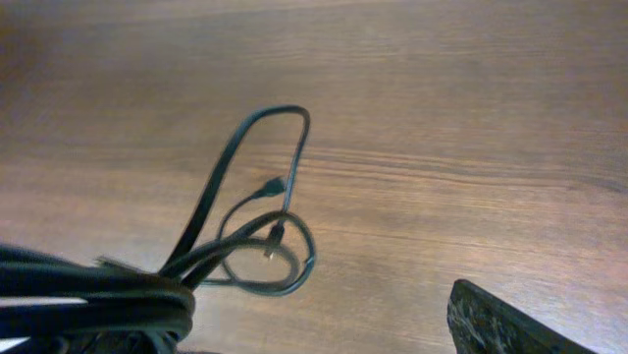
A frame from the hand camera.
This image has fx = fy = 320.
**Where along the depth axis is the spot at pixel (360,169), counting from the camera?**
40.4 cm or so.

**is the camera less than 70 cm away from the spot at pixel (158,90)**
Yes

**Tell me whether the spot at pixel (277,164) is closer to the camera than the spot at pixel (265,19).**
Yes

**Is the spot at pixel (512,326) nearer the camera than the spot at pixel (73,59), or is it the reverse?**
The spot at pixel (512,326) is nearer.

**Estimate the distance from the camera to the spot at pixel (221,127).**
The depth is 46.7 cm.

